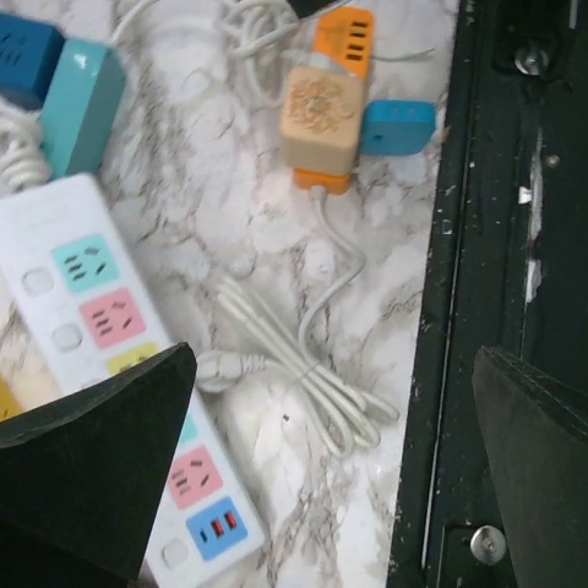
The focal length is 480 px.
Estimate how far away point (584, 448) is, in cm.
7.7
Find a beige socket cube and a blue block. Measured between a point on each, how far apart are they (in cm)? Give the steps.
Beige socket cube: at (324, 101), depth ~ 33.8 cm
Blue block: at (87, 88), depth ~ 37.1 cm
Offset across the image ~ 18.9 cm
Depth offset = 37.1 - 33.8 = 3.3 cm
Total distance = sqrt(offset across the image**2 + depth offset**2) = sqrt(18.9**2 + 3.3**2) = 19.2 cm
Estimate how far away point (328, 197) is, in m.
0.423
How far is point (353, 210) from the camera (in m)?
0.423
